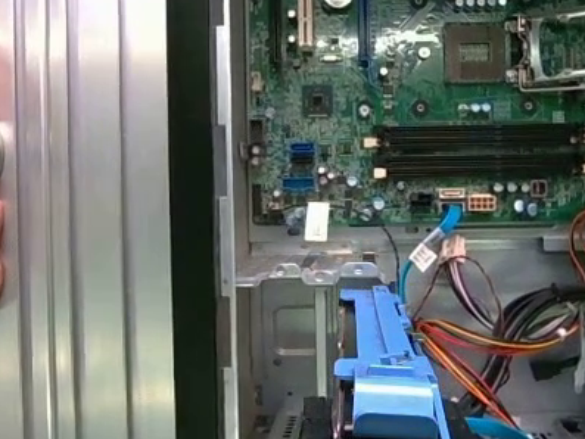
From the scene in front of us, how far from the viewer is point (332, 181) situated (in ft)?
1.326

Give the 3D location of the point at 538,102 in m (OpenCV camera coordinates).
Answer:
(0.170, -0.081, 0.385)

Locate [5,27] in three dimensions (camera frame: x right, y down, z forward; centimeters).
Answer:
(-21.4, -14.4, 45.1)

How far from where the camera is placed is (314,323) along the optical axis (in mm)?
425

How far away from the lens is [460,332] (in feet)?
1.135

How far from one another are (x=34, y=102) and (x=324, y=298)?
0.986ft

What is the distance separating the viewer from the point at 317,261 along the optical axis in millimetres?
357

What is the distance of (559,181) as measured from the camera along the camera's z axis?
0.385 meters

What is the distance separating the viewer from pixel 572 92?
38.1 centimetres

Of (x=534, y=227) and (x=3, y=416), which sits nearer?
(x=534, y=227)

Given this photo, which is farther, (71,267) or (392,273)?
(71,267)

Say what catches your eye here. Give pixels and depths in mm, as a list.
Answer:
- blue rail (388, 405): 118 mm

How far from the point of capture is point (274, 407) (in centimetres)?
43.0

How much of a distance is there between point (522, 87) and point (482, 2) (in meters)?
0.064

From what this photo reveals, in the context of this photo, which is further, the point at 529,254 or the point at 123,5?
the point at 123,5

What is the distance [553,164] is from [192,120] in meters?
0.253

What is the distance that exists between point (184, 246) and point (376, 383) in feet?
0.495

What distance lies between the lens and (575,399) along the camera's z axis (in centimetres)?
40.4
